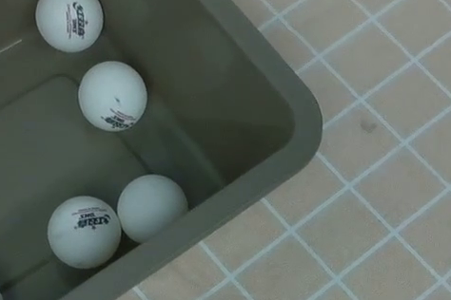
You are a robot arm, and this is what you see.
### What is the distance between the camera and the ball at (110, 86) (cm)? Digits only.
48.6

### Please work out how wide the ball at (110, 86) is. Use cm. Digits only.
3.9

